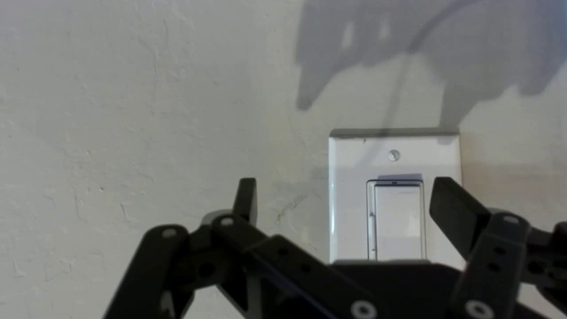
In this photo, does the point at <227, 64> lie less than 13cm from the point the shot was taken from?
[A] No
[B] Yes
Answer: A
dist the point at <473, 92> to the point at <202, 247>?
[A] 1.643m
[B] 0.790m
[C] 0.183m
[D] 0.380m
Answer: C
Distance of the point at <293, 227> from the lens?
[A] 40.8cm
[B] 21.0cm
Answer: B
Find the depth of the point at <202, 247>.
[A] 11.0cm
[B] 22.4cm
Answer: A
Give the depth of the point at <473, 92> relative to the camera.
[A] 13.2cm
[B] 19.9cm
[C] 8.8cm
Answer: B
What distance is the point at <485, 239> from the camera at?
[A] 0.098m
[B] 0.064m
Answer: A
